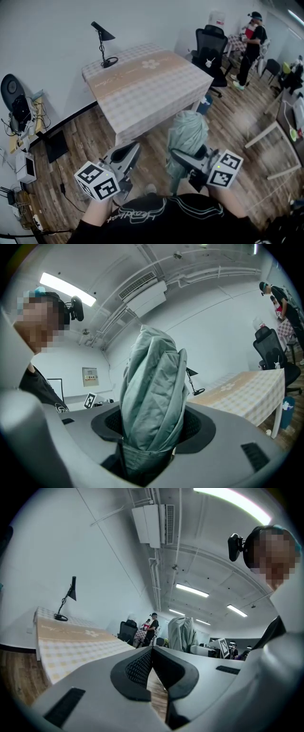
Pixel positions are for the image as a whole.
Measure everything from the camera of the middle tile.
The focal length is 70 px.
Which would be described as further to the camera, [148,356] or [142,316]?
[142,316]

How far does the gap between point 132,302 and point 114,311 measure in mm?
702

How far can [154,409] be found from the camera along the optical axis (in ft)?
0.243

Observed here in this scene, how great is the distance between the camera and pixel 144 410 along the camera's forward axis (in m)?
0.073

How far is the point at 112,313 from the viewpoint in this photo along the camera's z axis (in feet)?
5.169

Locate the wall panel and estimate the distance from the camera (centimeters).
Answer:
[89, 377], 165.0 centimeters

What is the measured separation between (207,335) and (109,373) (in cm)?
294.8

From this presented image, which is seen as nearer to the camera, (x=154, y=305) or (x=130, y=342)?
(x=154, y=305)

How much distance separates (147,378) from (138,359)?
0.026m

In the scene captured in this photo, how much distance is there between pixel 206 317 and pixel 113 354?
284.2 cm

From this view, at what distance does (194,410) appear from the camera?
0.224 feet

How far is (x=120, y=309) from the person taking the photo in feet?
4.977

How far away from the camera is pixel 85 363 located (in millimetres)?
1673

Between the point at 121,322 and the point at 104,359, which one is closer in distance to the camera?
the point at 121,322

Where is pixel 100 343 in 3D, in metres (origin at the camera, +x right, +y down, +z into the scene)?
(-1.831, -0.768, 2.181)

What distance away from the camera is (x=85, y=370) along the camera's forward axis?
5.248ft

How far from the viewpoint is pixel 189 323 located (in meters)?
1.335

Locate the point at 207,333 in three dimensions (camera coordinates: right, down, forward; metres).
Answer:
(1.137, -0.637, 1.161)
